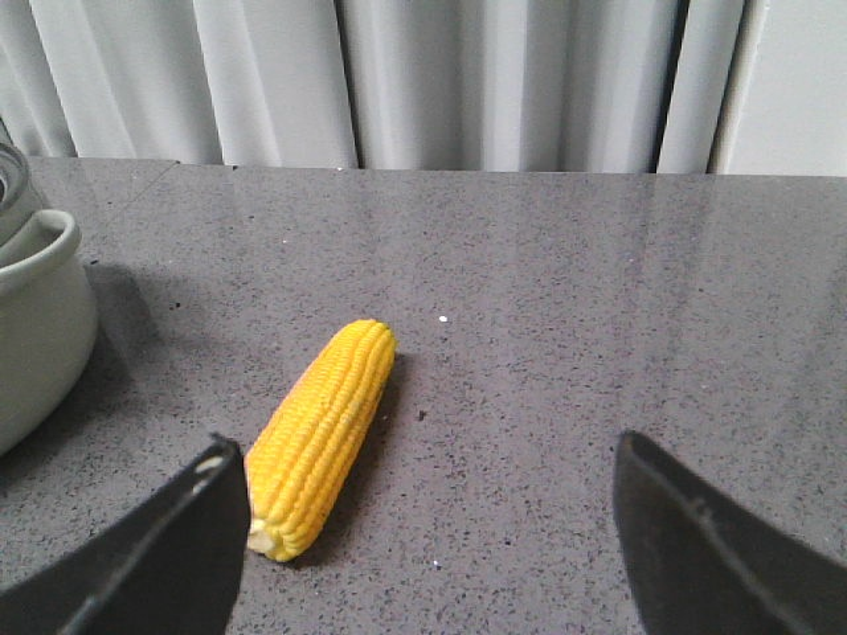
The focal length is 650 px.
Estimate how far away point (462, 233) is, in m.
0.569
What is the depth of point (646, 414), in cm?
38.6
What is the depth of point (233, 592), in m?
0.097
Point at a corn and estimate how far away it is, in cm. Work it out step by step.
Pixel: (301, 457)
Opposite edges: (273, 416), (356, 454)
Size in pixels = √((356 - 273)² + (454 - 416)²) = 91 px
Actual size ≈ 4.7 cm
Distance from the camera = focal length · actual size / size in pixels = 650 · 4.7 / 91 = 33.6 cm
